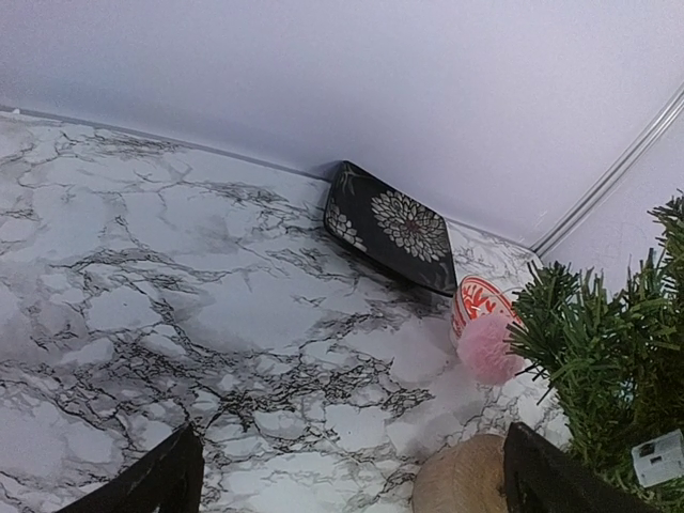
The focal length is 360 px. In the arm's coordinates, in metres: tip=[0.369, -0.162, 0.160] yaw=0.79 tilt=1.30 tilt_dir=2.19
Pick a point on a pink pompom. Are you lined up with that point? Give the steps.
Pink pompom: at (483, 350)
Spot straight below the gripper: (228, 504)
Offset right in the picture ≈ 0.204 m
Offset up in the picture ≈ 0.152 m
Picture right, in the arm's axes = (cos(yaw), sin(yaw)) = (cos(0.79), sin(0.79)) = (0.704, 0.710)
Picture up, in the arm's axes = (-sin(yaw), cos(yaw)) = (-0.710, 0.704)
Move = offset right × picture right + offset up × picture up = 0.204 × (0.704, 0.710) + 0.152 × (-0.710, 0.704) = (0.036, 0.252) m
New position = tip + move = (0.369, -0.162) + (0.036, 0.252) = (0.405, 0.090) m
Distance to move = √(0.036² + 0.252²) = 0.255 m
Lined up (within 0.02 m)? 0.255 ≥ 0.02, so no
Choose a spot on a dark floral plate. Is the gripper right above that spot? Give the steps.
Dark floral plate: at (371, 218)
Spot straight below the gripper: (228, 504)
Offset right in the picture ≈ 0.117 m
Offset up in the picture ≈ 0.364 m
Picture right, in the arm's axes = (cos(yaw), sin(yaw)) = (cos(0.79), sin(0.79)) = (0.704, 0.710)
Picture up, in the arm's axes = (-sin(yaw), cos(yaw)) = (-0.710, 0.704)
Move = offset right × picture right + offset up × picture up = 0.117 × (0.704, 0.710) + 0.364 × (-0.710, 0.704) = (-0.176, 0.339) m
New position = tip + move = (0.369, -0.162) + (-0.176, 0.339) = (0.193, 0.177) m
Distance to move = √((-0.176)² + 0.339²) = 0.382 m
Lined up (within 0.02 m)? 0.382 ≥ 0.02, so no
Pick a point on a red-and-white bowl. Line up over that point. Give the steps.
Red-and-white bowl: at (478, 298)
Spot straight below the gripper: (228, 504)
Offset right in the picture ≈ 0.253 m
Offset up in the picture ≈ 0.255 m
Picture right, in the arm's axes = (cos(yaw), sin(yaw)) = (cos(0.79), sin(0.79)) = (0.704, 0.710)
Picture up, in the arm's axes = (-sin(yaw), cos(yaw)) = (-0.710, 0.704)
Move = offset right × picture right + offset up × picture up = 0.253 × (0.704, 0.710) + 0.255 × (-0.710, 0.704) = (-0.003, 0.359) m
New position = tip + move = (0.369, -0.162) + (-0.003, 0.359) = (0.366, 0.197) m
Distance to move = √((-0.003)² + 0.359²) = 0.359 m
Already lined up (within 0.02 m)? 0.359 ≥ 0.02, so no
